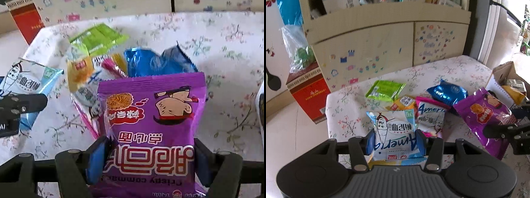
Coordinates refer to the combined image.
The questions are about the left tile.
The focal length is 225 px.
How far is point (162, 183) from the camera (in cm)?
10.5
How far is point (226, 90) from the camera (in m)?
0.261
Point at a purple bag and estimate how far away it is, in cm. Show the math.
Pixel: (152, 133)
Opposite edges: (103, 134), (194, 138)
Size in pixels = sqrt((194 - 103)^2 + (138 - 134)^2) = 91 px
True size ≈ 5.4 cm
Depth = focal length * true size / size in pixels = 225 * 5.4 / 91 = 13.4 cm
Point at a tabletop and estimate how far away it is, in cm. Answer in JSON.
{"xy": [240, 40], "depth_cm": 31.7}
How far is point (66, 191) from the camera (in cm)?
6.3
